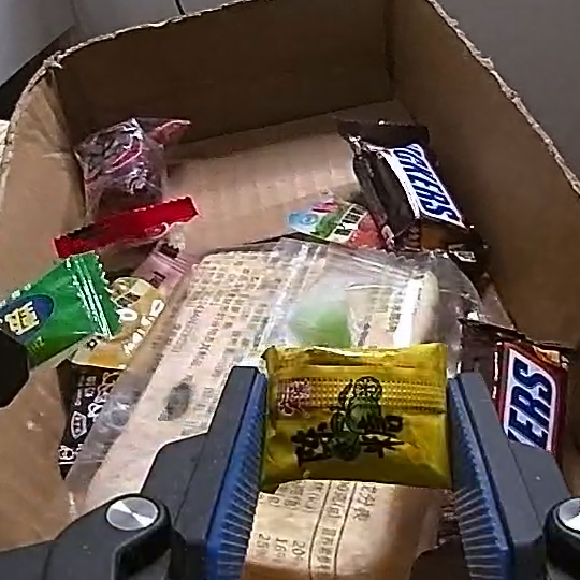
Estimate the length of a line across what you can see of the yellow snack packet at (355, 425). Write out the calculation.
Real size: about 2.3 cm
Endpoints: (354, 349), (356, 481)
Size in the image = sqrt((356 - 354)^2 + (481 - 349)^2) = 132 px
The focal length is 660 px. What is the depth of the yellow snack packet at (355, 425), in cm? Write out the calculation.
Depth = focal length * real size / size in the image = 660 * 2.3 / 132 = 11.5 cm
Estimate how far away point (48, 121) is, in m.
0.26
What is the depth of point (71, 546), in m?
0.07
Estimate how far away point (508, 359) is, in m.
0.16
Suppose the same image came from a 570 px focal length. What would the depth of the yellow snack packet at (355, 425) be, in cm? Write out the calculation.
Depth = focal length * real size / size in the image = 570 * 2.3 / 132 = 9.9 cm
